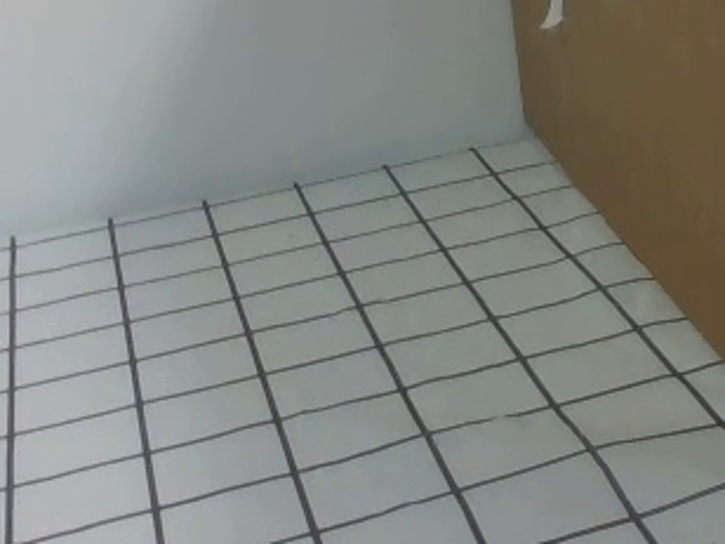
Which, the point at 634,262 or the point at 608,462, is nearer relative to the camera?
the point at 608,462

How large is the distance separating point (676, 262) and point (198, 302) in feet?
0.72

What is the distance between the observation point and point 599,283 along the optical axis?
600 millimetres

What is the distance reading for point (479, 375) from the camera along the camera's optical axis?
1.783ft

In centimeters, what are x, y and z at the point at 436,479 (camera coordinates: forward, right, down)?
(48.2, 2.5, 7.1)

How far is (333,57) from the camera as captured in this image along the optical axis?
746 millimetres

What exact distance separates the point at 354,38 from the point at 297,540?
34.9 centimetres

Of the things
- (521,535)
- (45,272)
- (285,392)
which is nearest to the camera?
(521,535)

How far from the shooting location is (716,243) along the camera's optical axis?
49.7cm

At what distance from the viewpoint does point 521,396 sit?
523mm

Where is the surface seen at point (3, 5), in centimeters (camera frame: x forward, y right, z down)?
(71.2, -16.9, -12.6)

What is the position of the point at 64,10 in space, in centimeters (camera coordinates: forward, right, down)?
(71.8, -14.2, -12.6)

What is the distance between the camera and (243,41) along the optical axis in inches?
28.97

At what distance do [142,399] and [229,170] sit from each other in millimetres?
216

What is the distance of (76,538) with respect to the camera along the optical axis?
488 mm

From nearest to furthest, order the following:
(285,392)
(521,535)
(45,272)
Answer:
(521,535)
(285,392)
(45,272)

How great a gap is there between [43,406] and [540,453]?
20.9 cm

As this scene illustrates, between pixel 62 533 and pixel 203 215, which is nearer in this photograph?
pixel 62 533

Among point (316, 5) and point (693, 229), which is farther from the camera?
point (316, 5)

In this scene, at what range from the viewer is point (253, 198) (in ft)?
2.48

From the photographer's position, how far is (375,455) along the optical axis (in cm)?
50.4

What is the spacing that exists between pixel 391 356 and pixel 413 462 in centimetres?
8.2

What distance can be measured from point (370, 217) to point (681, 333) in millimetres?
206
